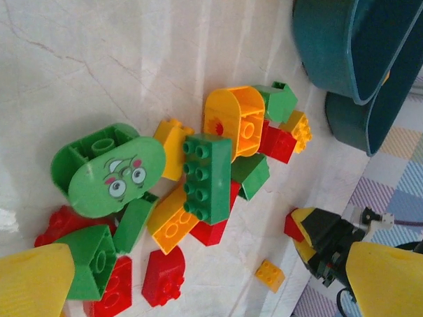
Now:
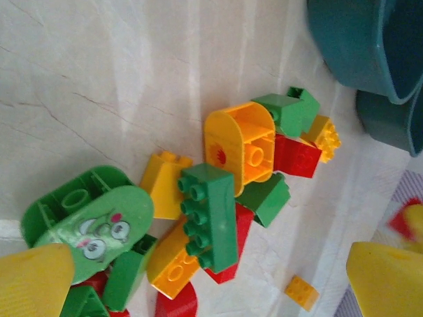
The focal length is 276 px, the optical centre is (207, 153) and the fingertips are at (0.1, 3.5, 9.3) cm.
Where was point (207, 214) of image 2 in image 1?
[209, 171]
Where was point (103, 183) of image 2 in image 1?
[127, 134]
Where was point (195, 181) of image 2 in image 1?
[199, 144]
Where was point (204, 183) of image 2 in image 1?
[209, 143]
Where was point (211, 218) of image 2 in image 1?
[212, 174]
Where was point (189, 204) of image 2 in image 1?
[191, 164]
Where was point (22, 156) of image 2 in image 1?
[62, 103]
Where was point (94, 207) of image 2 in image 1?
[122, 149]
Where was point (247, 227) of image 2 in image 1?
[234, 197]
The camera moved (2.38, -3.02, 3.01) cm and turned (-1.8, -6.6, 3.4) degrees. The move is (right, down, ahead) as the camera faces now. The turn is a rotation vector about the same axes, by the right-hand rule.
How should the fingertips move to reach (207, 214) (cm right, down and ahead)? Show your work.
In image 1: (209, 171)
Lens distortion: small
Without the rotation = (209, 171) rotated by (1.8, 6.6, -3.4) degrees = (242, 161)
Shift in y = 161 - 214 = -53 px
Pixels from centre = 161 - 153 = 8 px
Depth = (focal length * move down - pixels from centre * move ahead) / shift = (276 * (-3.02) - 8 * 3.01) / (-53) = (-833.52 - 24.08) / (-53) = -857.6 / (-53) = 16.2 cm
Right of the camera = (x - centre x) * depth / focal length = (207 - 207) * 16.2 / 276 = 0.0 cm
Down from the camera = (y - centre y) * depth / focal length = (214 - 153) * 16.2 / 276 = 3.6 cm
Offset = (right, down, depth) - fingertips = (0.0, 3.6, 16.2) - (0.1, 3.5, 9.3) = (-0.1, 0.1, 6.9) cm
Between the fingers? no
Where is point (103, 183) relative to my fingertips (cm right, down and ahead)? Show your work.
In image 1: (127, 134)
Lens distortion: small
Without the rotation = (127, 134) rotated by (1.8, 6.6, -3.4) degrees = (159, 130)
Shift in x = 159 - 103 = 56 px
Pixels from centre = 159 - 207 = -48 px
Depth = (focal length * move right - pixels from centre * move ahead) / shift = (276 * 2.38 - (-48) * 3.01) / 56 = (656.88 - (-144.48)) / 56 = 801.36 / 56 = 14.3 cm
Right of the camera = (x - centre x) * depth / focal length = (103 - 207) * 14.3 / 276 = -5.4 cm
Down from the camera = (y - centre y) * depth / focal length = (183 - 153) * 14.3 / 276 = 1.6 cm
Offset = (right, down, depth) - fingertips = (-5.4, 1.6, 14.3) - (0.1, 3.5, 9.3) = (-5.5, -1.9, 5.0) cm
Between the fingers? no
